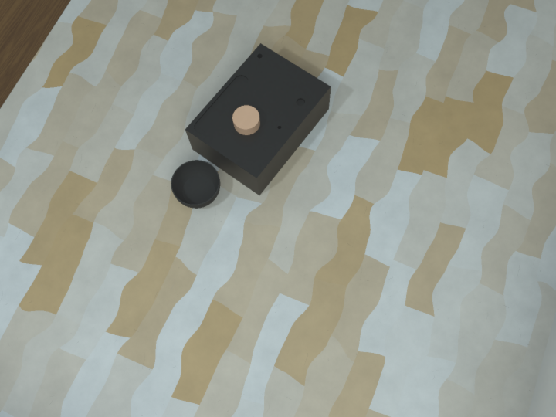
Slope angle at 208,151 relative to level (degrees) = 90
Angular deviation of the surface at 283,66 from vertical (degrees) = 90
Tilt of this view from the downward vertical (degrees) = 20
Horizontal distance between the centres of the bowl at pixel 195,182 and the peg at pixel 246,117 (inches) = 5.0
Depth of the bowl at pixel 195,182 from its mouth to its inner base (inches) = 1.4
